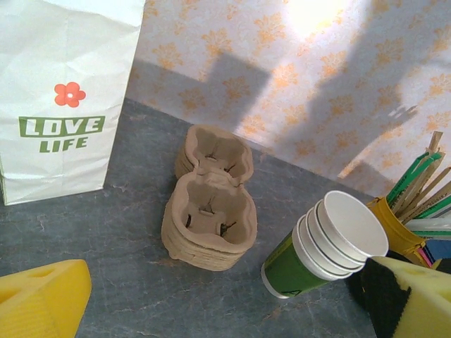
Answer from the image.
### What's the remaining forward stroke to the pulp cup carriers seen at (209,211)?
roughly 246 mm

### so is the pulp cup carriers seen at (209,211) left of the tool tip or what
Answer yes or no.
yes

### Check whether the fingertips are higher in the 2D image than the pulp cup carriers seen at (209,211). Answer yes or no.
no

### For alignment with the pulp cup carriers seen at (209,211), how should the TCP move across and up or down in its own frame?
left by 22 mm, then down by 144 mm

